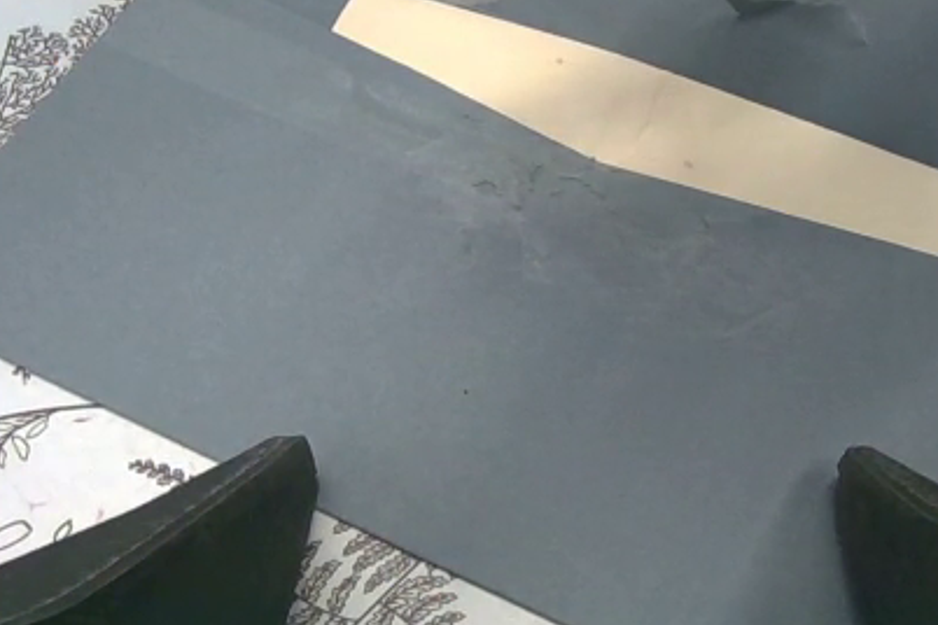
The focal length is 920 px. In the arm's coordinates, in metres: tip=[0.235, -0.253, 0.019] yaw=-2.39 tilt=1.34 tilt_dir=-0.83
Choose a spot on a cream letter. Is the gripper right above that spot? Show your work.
Cream letter: pixel (694, 136)
Where the gripper would land: (572, 473)
Gap right in the picture ≈ 0.024 m
Gap up in the picture ≈ 0.071 m
Picture right, in the arm's axes = (cos(yaw), sin(yaw)) = (cos(-2.39), sin(-2.39)) = (-0.731, -0.683)
Picture up, in the arm's axes = (-sin(yaw), cos(yaw)) = (0.683, -0.731)
Move = gap right * picture right + gap up * picture up = 0.024 * (-0.731, -0.683) + 0.071 * (0.683, -0.731) = (0.031, -0.068) m
New position = tip + move = (0.235, -0.253) + (0.031, -0.068) = (0.266, -0.321) m
Length of the move = sqrt(0.031^2 + (-0.068)^2) = 0.075 m
Lined up (within 0.02 m)? 0.075 >= 0.02, so no
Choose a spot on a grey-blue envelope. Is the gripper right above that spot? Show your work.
Grey-blue envelope: pixel (554, 346)
Where the gripper would land: (572, 473)
Gap right in the picture ≈ -0.004 m
Gap up in the picture ≈ 0.024 m
Picture right, in the arm's axes = (cos(yaw), sin(yaw)) = (cos(-2.39), sin(-2.39)) = (-0.731, -0.683)
Picture up, in the arm's axes = (-sin(yaw), cos(yaw)) = (0.683, -0.731)
Move = gap right * picture right + gap up * picture up = -0.004 * (-0.731, -0.683) + 0.024 * (0.683, -0.731) = (0.019, -0.015) m
New position = tip + move = (0.235, -0.253) + (0.019, -0.015) = (0.254, -0.268) m
Length of the move = sqrt(0.019^2 + (-0.015)^2) = 0.024 m
Lined up (within 0.02 m)? 0.024 >= 0.02, so no
